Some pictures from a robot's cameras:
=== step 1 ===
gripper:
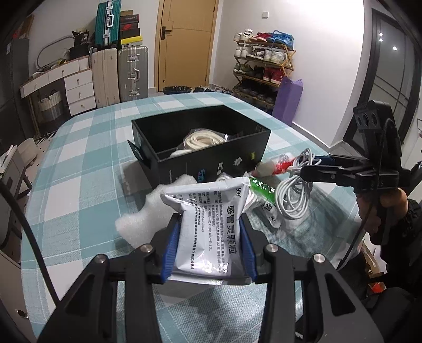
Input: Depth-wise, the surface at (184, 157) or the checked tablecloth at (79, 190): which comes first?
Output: the surface at (184, 157)
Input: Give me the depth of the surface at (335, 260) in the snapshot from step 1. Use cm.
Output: 14.6 centimeters
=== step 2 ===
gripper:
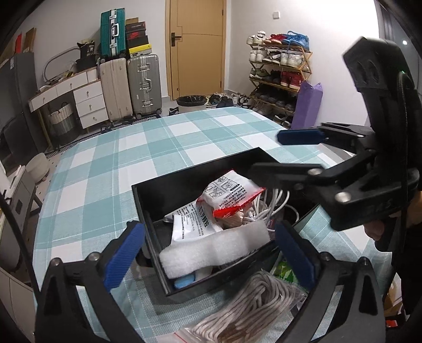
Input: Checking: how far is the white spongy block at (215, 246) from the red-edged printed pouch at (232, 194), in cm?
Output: 6.4 centimeters
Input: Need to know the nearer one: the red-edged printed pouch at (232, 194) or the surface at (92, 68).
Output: the red-edged printed pouch at (232, 194)
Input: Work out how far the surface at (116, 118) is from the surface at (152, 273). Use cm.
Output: 184.9 centimeters
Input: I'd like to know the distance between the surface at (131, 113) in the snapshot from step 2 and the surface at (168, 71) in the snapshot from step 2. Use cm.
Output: 86.5 centimeters
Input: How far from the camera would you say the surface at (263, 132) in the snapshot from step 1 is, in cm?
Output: 21.9 centimeters
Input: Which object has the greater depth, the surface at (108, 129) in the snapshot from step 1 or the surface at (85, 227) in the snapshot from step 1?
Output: the surface at (108, 129) in the snapshot from step 1
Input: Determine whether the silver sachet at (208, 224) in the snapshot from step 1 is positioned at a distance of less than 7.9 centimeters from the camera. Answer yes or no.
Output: no
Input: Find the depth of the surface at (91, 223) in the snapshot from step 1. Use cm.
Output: 15.6 centimeters
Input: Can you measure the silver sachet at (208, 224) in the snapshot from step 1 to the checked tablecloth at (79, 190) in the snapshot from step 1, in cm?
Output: 21.4 centimeters
